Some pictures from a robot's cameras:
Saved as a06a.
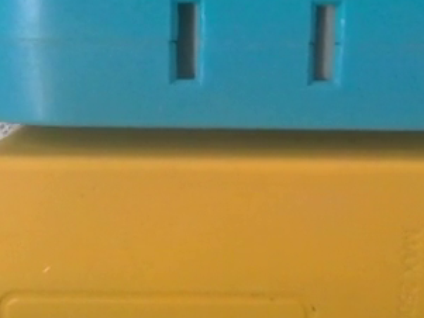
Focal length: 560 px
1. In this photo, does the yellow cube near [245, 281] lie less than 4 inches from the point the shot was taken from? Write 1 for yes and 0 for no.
1
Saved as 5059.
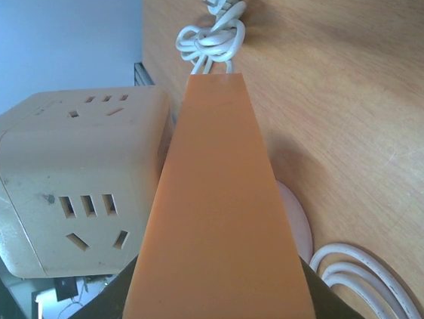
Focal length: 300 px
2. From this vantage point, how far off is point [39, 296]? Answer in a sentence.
The camera sees point [39, 296] at a depth of 103.2 inches.
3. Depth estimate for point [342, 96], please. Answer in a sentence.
Measured from the camera, point [342, 96] is 8.2 inches away.
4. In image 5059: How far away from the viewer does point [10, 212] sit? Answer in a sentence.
Seen from the camera, point [10, 212] lies at a depth of 3.6 inches.
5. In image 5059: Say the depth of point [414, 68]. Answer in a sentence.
Relative to the camera, point [414, 68] sits at a depth of 6.3 inches.
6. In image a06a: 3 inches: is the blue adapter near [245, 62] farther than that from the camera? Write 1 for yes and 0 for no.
0
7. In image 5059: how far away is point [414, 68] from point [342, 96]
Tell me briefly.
Straight-line distance, point [342, 96] to point [414, 68]: 2.0 inches.
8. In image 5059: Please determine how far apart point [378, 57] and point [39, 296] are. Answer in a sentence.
Point [39, 296] lies at a distance from point [378, 57] of about 125.3 inches.
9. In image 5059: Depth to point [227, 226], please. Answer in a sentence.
In camera coordinates, point [227, 226] has a depth of 3.0 inches.
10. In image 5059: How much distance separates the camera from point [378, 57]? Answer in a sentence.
The picture puts point [378, 57] at a depth of 7.0 inches.
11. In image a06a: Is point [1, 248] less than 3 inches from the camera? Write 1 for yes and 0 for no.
1
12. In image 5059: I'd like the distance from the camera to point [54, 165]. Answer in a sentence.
Relative to the camera, point [54, 165] sits at a depth of 3.4 inches.
